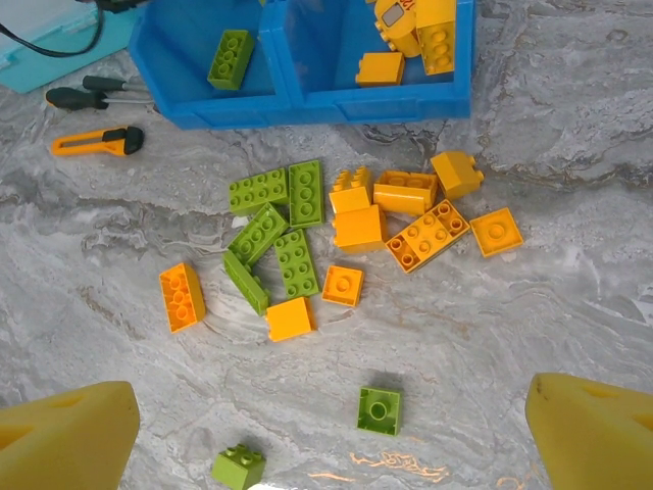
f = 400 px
How distant is the utility knife at 97,141 from the item at 429,235 in centimeters? Reply in plain English.
A straight line from the item at 429,235 to the utility knife at 97,141 would be 43.4 centimetres long.
Before the grasp: does the item at 429,235 fit within a 7 centimetres grip aperture?
yes
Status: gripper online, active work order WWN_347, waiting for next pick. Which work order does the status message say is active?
The active work order is WWN_347.
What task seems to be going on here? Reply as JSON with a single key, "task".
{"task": "sorting toy building blocks by colour into a divided bin"}
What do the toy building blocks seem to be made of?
Hard plastic
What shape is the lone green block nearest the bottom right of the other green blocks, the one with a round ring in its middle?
It looks square from above.
Can u tell how long the item at 429,235 is
Measure in centimeters. Reply in plain English.
The actual length of the item at 429,235 is close to 6.3 centimetres.
